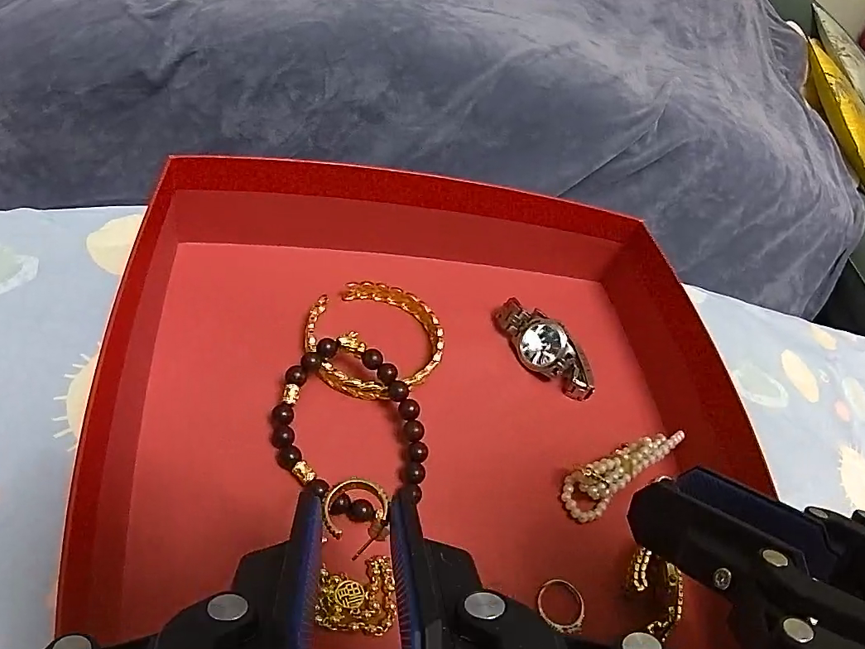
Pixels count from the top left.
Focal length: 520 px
Q1. Of two statements, 'the shallow red cardboard tray at x=180, y=485 is left of the centre' and 'the shallow red cardboard tray at x=180, y=485 is right of the centre', which is true, the first or the second?
A1. the first

Q2. If the photo were rotated a quarter turn counterclockwise, would the shallow red cardboard tray at x=180, y=485 end up nearer the top or bottom?
A2. bottom

